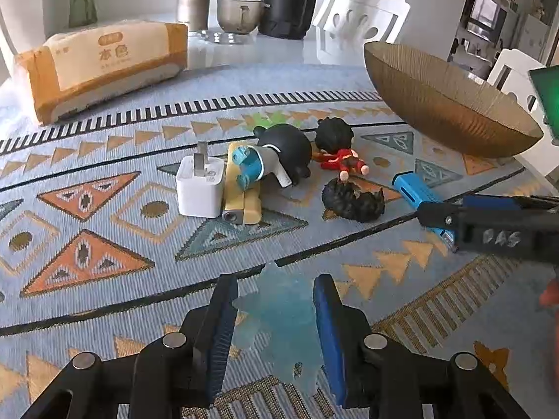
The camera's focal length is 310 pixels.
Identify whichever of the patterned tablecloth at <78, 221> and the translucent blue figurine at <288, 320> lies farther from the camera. patterned tablecloth
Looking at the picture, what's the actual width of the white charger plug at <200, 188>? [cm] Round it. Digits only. 3
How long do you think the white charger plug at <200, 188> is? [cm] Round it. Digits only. 5
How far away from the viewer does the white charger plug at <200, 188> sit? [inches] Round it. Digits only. 7
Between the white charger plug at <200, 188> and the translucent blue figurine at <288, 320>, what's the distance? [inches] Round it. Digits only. 3
